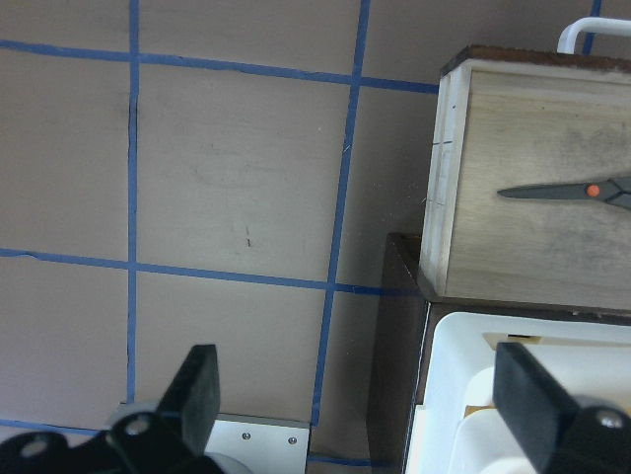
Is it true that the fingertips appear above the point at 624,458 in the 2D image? yes
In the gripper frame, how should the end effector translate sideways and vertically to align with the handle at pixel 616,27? 20.6 centimeters right, then 15.4 centimeters up
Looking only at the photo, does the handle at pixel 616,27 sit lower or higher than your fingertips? higher
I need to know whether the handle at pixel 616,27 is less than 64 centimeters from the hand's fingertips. yes
